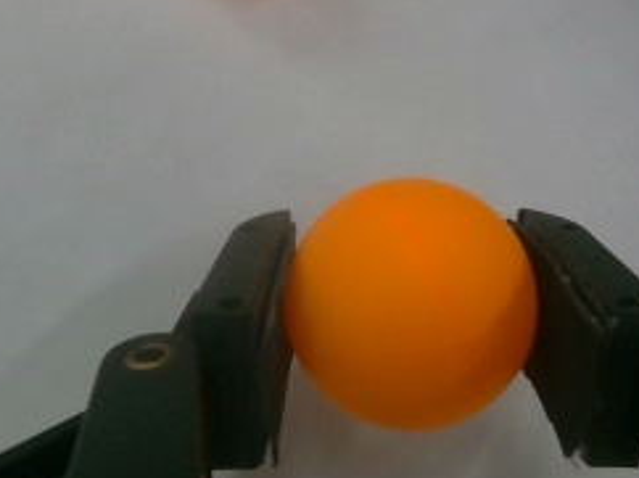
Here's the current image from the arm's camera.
the orange ball @ x=413, y=281 how wide
A. 5 mm
B. 10 mm
C. 33 mm
D. 18 mm
Answer: C
distance from camera to the orange ball @ x=413, y=281?
A. 136 mm
B. 69 mm
Answer: B
